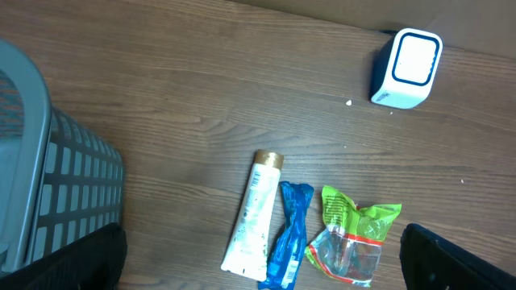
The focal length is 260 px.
> The grey slatted basket at (61, 166) — left of the gripper or not?
yes
> how much to move the arm left or right and up or down so it lines up with the small packet at (343, 252)
Answer in millimetres.
Translate 135 millimetres to the right and 268 millimetres down.
> depth of the small packet at (343, 252)
Answer in millimetres.
Close to 420 millimetres.
